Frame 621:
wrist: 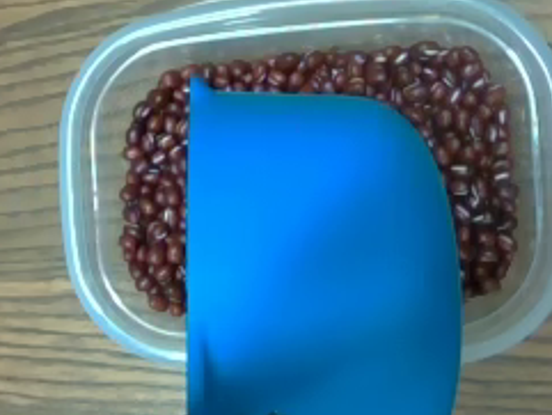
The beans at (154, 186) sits 265 mm from the camera.
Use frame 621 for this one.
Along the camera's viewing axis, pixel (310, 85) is 259 mm out.
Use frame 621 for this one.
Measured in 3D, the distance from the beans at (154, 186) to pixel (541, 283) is 131 mm.
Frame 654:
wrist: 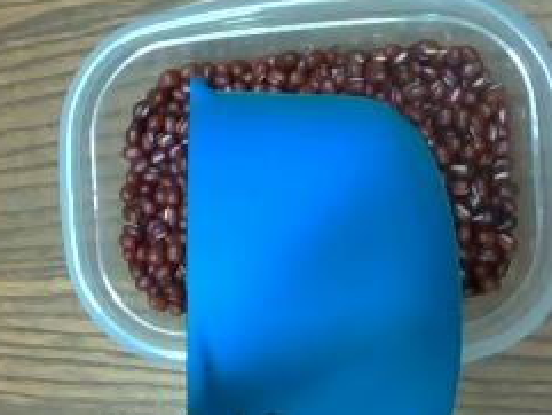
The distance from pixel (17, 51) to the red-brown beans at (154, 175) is 106 mm.
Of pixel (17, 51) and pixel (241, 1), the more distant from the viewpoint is pixel (17, 51).
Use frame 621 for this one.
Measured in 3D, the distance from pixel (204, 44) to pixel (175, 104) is 30 mm.
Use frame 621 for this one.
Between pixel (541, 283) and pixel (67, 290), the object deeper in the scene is pixel (67, 290).
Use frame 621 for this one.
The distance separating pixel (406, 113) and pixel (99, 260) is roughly 114 mm.
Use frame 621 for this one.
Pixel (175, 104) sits 266 mm from the camera.
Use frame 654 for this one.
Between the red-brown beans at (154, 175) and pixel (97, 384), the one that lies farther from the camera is pixel (97, 384).
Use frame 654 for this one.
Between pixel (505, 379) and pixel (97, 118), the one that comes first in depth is pixel (97, 118).
